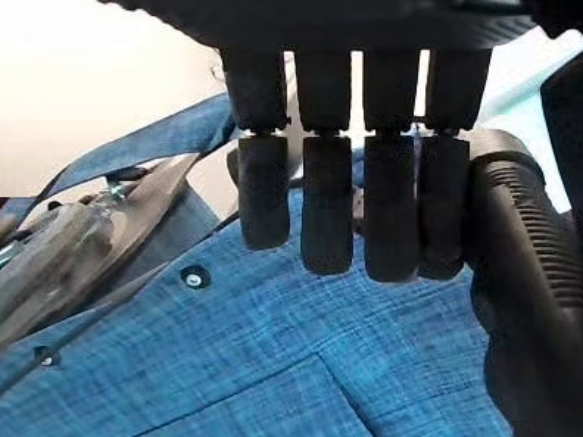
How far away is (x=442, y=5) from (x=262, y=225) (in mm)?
76

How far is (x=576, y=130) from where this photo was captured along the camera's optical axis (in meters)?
0.06

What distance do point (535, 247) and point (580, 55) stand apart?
0.112 feet

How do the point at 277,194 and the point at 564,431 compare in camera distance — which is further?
the point at 277,194

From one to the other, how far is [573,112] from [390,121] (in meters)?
0.05

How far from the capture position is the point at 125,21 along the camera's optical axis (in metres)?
1.51

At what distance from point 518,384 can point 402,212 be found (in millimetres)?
46

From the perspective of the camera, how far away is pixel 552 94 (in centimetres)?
6.0

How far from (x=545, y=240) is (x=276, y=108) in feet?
0.23

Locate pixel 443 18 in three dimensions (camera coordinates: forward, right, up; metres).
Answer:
(0.066, 0.024, 0.031)

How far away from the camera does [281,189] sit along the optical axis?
4.76 inches

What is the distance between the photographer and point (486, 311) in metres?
0.08

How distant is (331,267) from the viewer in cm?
11.8

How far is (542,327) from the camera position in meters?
0.06

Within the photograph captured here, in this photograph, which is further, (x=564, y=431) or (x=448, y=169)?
(x=448, y=169)

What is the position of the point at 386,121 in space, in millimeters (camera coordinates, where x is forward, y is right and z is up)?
(99, 22, 22)

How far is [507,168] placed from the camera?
0.10 meters

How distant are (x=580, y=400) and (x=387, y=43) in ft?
0.20

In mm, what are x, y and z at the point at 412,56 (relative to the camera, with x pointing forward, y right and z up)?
(91, 26, 34)

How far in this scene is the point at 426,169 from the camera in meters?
0.10
